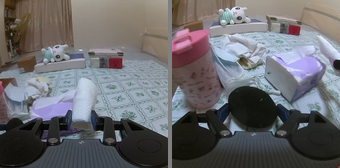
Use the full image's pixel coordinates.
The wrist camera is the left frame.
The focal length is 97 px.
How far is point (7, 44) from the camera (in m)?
1.430
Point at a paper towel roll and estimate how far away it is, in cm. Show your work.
Pixel: (85, 98)
Endpoints: (72, 102), (94, 105)
Size in the image = √((94 - 72)² + (105 - 102)²) = 22 px
Actual size ≈ 3.5 cm
Depth = focal length × actual size / size in the image = 97 × 3.5 / 22 = 15.4 cm
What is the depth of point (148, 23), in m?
1.082
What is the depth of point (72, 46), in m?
1.855
